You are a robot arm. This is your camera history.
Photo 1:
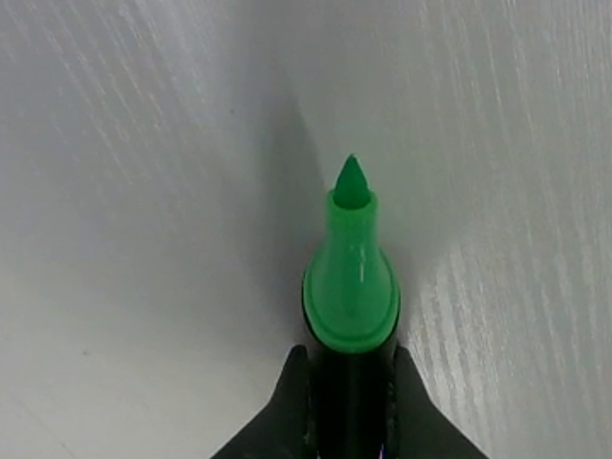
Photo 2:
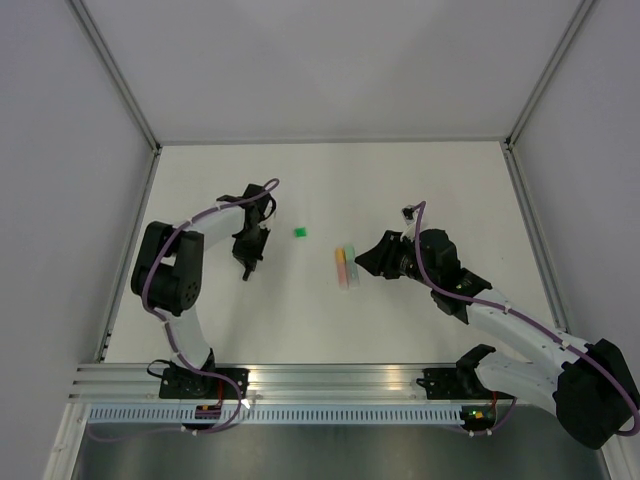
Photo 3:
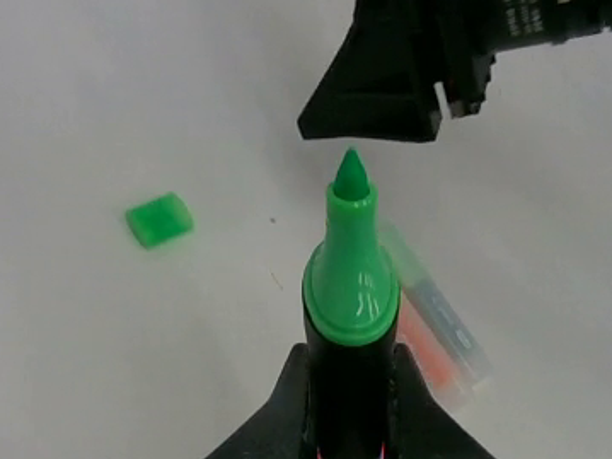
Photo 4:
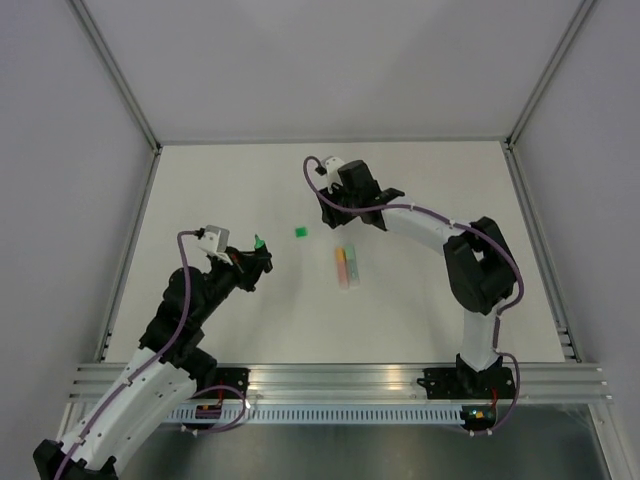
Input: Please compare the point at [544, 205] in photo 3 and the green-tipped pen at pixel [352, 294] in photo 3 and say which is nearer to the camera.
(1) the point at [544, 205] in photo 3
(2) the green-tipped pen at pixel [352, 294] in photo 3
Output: 2
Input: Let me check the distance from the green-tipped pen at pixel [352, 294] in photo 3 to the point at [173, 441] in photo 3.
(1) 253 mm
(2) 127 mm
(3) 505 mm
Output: 1
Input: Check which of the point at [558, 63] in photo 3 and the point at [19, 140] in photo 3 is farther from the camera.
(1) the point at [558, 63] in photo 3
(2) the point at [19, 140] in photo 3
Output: 1
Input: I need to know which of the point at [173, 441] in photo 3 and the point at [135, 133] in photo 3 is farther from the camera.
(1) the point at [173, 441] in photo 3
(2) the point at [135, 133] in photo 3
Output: 2
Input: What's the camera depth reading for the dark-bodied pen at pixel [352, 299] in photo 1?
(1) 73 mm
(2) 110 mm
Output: 2
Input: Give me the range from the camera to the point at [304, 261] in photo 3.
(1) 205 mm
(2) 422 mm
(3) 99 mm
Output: 2
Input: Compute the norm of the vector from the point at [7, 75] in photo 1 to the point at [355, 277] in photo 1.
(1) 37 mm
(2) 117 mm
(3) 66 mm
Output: 3
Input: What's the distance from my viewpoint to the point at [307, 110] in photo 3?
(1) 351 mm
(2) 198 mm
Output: 1
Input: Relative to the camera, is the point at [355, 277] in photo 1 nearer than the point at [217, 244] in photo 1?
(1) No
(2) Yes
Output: 2
